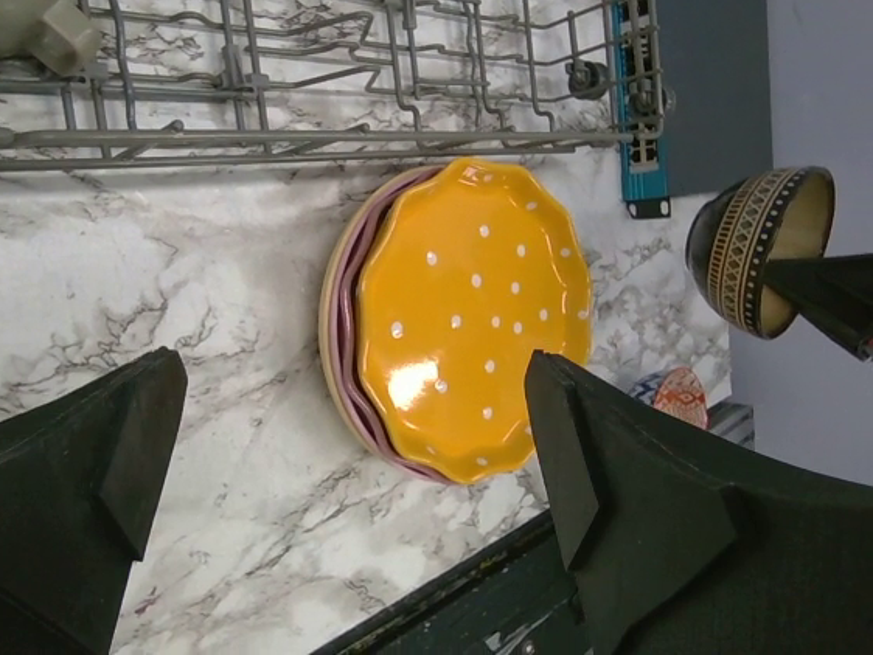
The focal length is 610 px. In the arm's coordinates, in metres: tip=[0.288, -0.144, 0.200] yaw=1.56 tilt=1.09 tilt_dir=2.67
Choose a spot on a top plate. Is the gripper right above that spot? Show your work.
Top plate: pixel (474, 281)
Spot straight below the gripper: (116, 342)
Offset right in the image ≈ 0.200 m
Offset up in the image ≈ 0.035 m
Image right, in the arm's axes = (cos(yaw), sin(yaw)) = (cos(1.56), sin(1.56)) = (0.011, 1.000)
Image up, in the arm's axes = (-sin(yaw), cos(yaw)) = (-1.000, 0.011)
Move = offset right × image right + offset up × image up = 0.200 × (0.011, 1.000) + 0.035 × (-1.000, 0.011) = (-0.033, 0.200) m
Goal = tip + move = (0.288, -0.144) + (-0.033, 0.200) = (0.255, 0.056) m
Distance to move = √((-0.033)² + 0.200²) = 0.203 m
Lined up (within 0.02 m)? 0.203 ≥ 0.02, so no
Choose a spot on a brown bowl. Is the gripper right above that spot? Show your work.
Brown bowl: pixel (774, 216)
Spot straight below the gripper: (116, 342)
Offset right in the image ≈ 0.344 m
Offset up in the image ≈ 0.077 m
Image right, in the arm's axes = (cos(yaw), sin(yaw)) = (cos(1.56), sin(1.56)) = (0.011, 1.000)
Image up, in the arm's axes = (-sin(yaw), cos(yaw)) = (-1.000, 0.011)
Move = offset right × image right + offset up × image up = 0.344 × (0.011, 1.000) + 0.077 × (-1.000, 0.011) = (-0.073, 0.345) m
Goal = tip + move = (0.288, -0.144) + (-0.073, 0.345) = (0.215, 0.201) m
Distance to move = √((-0.073)² + 0.345²) = 0.353 m
Lined up (within 0.02 m)? 0.353 ≥ 0.02, so no
